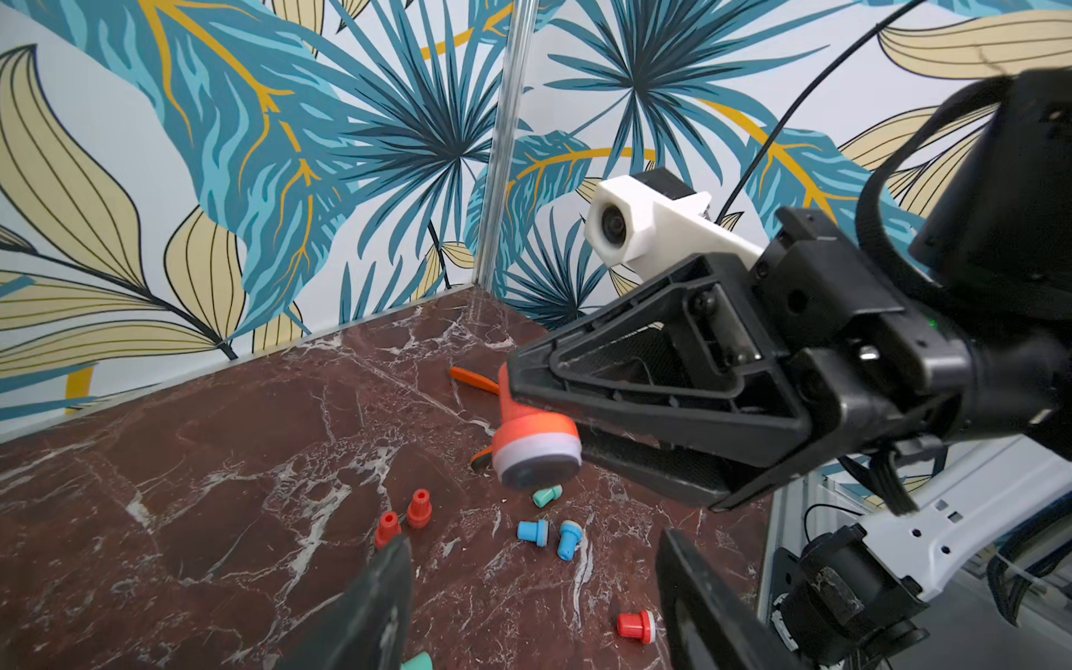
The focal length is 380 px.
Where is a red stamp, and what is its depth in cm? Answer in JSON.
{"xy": [536, 441], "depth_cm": 10.2}
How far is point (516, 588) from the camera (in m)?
0.397
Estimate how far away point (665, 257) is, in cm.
17.6
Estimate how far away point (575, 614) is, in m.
0.391
